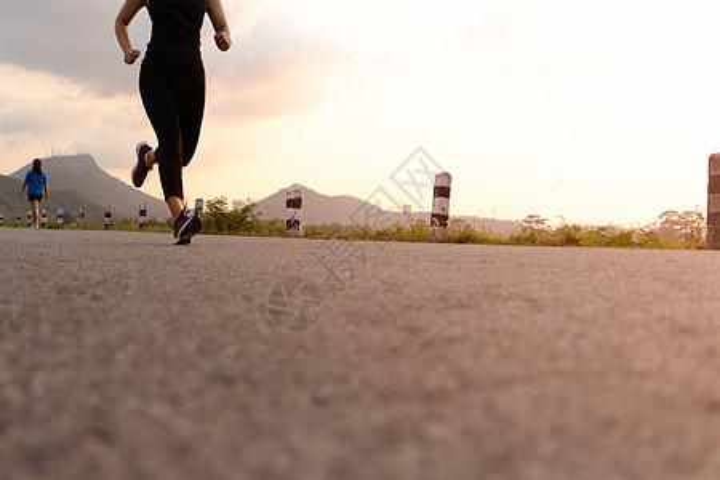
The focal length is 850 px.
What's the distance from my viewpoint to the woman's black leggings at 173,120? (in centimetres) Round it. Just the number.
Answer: 461
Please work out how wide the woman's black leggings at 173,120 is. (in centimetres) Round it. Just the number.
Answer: 28
